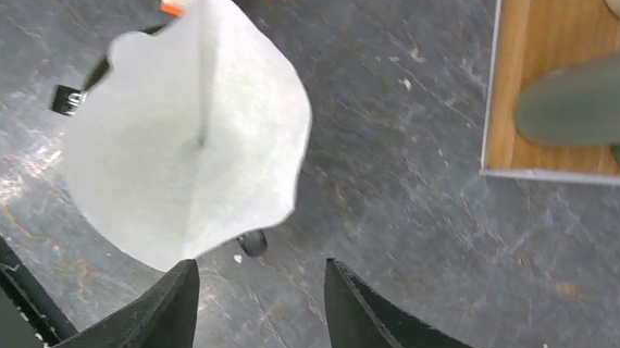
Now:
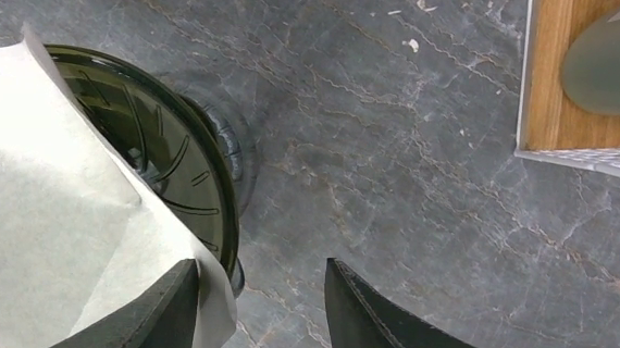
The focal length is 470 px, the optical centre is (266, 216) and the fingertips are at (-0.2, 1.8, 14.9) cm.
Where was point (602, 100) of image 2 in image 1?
[541, 132]
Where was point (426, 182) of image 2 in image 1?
[412, 189]
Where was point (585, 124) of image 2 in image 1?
[532, 153]
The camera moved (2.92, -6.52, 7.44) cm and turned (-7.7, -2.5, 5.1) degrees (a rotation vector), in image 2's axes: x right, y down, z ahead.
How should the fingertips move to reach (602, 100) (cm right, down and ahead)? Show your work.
Same point in image 1: (541, 132)
Lens distortion: small
With the camera's turn undone = (541, 132) rotated by (7.7, 2.5, -5.1) degrees = (568, 34)
Shift in y = 34 - 100 = -66 px
Pixels from centre = 34 - 216 = -182 px
Depth = (focal length * move down - pixels from centre * move ahead) / shift = (470 * (-6.52) - (-182) * 7.44) / (-66) = (-3064.4 - (-1354.08)) / (-66) = -1710.32 / (-66) = 25.9 cm
Right of the camera: about 18.7 cm
Down from the camera: about -6.5 cm
From the fingertips = (right, down, depth) - fingertips = (18.7, -6.5, 25.9) - (-0.2, 1.8, 14.9) = (18.9, -8.3, 11.0) cm
Between the fingers? no
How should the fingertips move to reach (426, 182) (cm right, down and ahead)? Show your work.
Same point in image 1: (412, 189)
Lens distortion: small
With the camera's turn undone = (412, 189) rotated by (7.7, 2.5, -5.1) degrees = (432, 110)
Shift in y = 110 - 182 = -72 px
Pixels from centre = 110 - 216 = -106 px
Depth = (focal length * move down - pixels from centre * move ahead) / shift = (470 * (-6.52) - (-106) * 7.44) / (-72) = (-3064.4 - (-788.64)) / (-72) = -2275.76 / (-72) = 31.6 cm
Right of the camera = (x - centre x) * depth / focal length = (426 - 266) * 31.6 / 470 = 10.8 cm
Down from the camera = (y - centre y) * depth / focal length = (182 - 216) * 31.6 / 470 = -2.3 cm
From the fingertips = (right, down, depth) - fingertips = (10.8, -2.3, 31.6) - (-0.2, 1.8, 14.9) = (11.0, -4.1, 16.7) cm
Between the fingers? no
